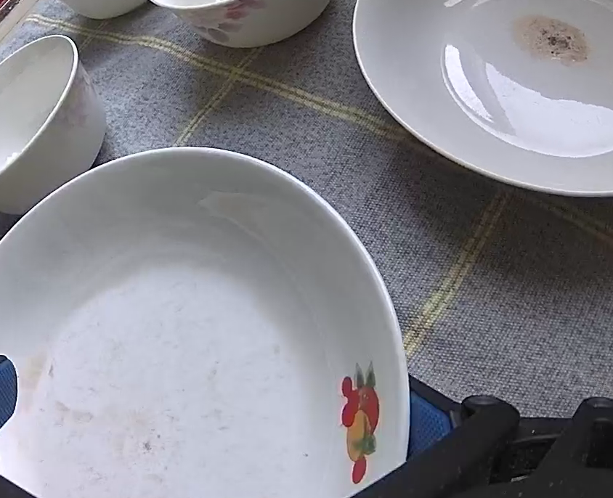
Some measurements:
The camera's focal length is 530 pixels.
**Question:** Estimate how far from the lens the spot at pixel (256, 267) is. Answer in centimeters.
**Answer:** 15.6 centimetres

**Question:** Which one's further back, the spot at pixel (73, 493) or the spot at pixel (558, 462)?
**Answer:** The spot at pixel (73, 493)

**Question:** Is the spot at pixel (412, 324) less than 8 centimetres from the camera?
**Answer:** No

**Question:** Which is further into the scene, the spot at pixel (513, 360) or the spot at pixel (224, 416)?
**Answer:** The spot at pixel (513, 360)

